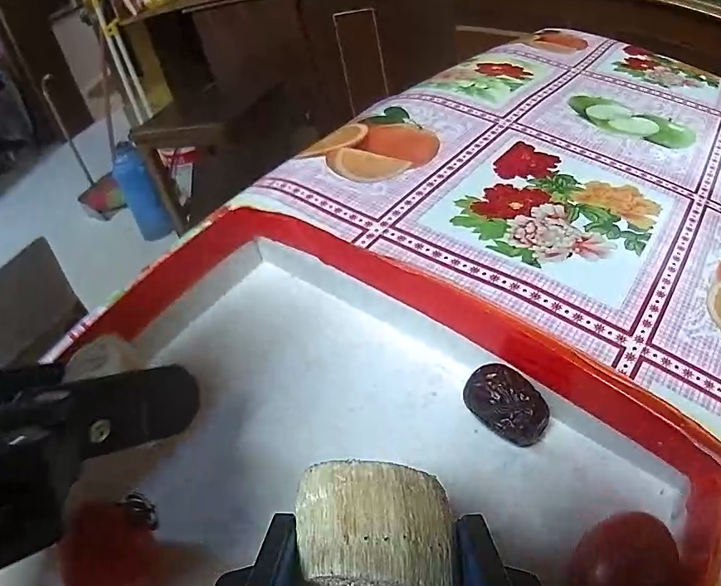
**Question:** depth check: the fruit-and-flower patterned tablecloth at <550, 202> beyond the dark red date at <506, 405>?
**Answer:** Yes

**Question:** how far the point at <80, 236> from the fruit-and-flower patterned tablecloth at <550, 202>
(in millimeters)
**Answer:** 2043mm

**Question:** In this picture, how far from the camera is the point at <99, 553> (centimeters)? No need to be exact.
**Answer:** 11cm

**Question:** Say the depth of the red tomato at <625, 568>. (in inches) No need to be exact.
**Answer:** 4in

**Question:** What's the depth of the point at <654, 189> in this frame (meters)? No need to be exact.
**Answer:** 0.23m

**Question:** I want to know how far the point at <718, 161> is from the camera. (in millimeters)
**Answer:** 246mm

